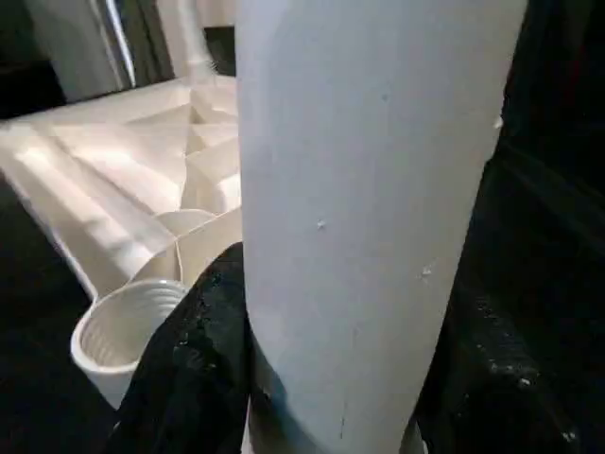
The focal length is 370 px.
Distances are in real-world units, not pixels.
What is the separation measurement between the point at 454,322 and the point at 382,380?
18mm

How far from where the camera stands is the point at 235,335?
7.1 cm

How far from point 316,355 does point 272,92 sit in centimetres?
4.6

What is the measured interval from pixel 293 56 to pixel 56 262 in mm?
246

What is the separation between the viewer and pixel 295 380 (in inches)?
2.82

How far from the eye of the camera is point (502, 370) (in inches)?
2.44

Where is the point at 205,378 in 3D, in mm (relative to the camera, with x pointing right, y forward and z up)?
(-16, 61, -24)

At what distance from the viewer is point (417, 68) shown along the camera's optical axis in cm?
4.8

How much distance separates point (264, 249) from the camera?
6.6 cm

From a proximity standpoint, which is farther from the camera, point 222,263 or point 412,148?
point 222,263

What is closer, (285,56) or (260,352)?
(285,56)

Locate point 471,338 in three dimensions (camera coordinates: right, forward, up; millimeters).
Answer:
(31, 68, -20)

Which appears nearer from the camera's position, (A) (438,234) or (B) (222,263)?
(A) (438,234)

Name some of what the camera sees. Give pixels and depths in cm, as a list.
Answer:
- ribbed open cup (117,325): 17.0 cm

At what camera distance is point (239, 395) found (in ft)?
0.23

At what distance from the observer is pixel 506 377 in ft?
0.20

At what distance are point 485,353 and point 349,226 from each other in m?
0.04

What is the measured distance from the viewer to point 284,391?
7.4 centimetres
